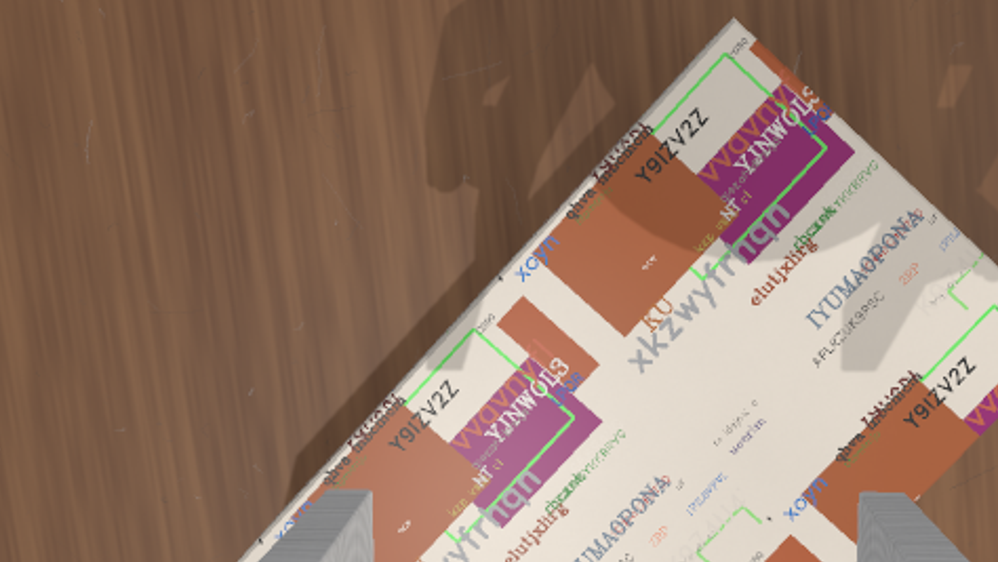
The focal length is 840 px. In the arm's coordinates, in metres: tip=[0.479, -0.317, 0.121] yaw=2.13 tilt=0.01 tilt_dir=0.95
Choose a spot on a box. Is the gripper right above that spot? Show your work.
Box: pixel (670, 413)
Where the gripper would land: (615, 433)
Gap right in the picture ≈ 0.011 m
Gap up in the picture ≈ 0.005 m
Picture right, in the arm's axes = (cos(yaw), sin(yaw)) = (cos(2.13), sin(2.13)) = (-0.531, 0.848)
Picture up, in the arm's axes = (-sin(yaw), cos(yaw)) = (-0.848, -0.531)
Move = gap right · picture right + gap up · picture up = 0.011 · (-0.531, 0.848) + 0.005 · (-0.848, -0.531) = (-0.010, 0.007) m
Goal = tip + move = (0.479, -0.317) + (-0.010, 0.007) = (0.469, -0.310) m
Length of the move = √((-0.010)² + 0.007²) = 0.012 m
Lined up (within 0.02 m)? 0.012 < 0.02, so yes
